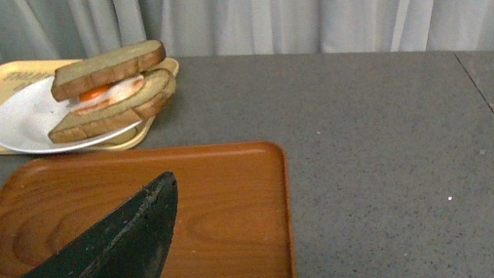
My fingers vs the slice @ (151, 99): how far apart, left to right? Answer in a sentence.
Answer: Measured sideways from the fingers, the position of the slice @ (151, 99) is 19.8 centimetres to the left.
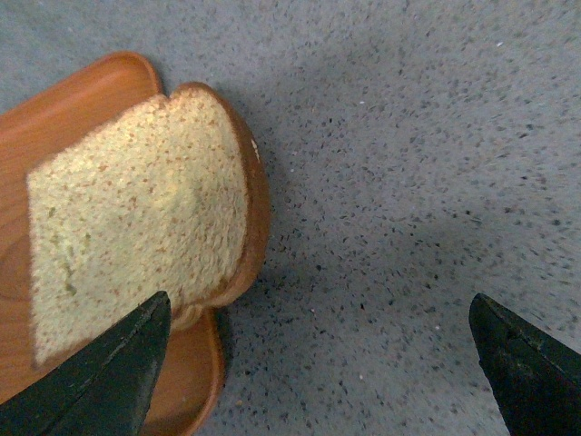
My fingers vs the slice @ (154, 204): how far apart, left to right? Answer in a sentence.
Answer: Measured sideways from the fingers, the position of the slice @ (154, 204) is 7.0 centimetres to the left.
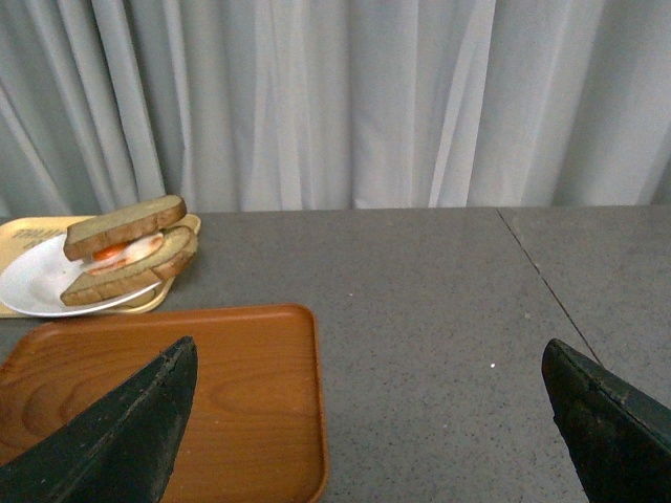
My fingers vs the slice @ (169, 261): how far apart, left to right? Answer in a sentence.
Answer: Measured sideways from the fingers, the position of the slice @ (169, 261) is 19.7 centimetres to the left.
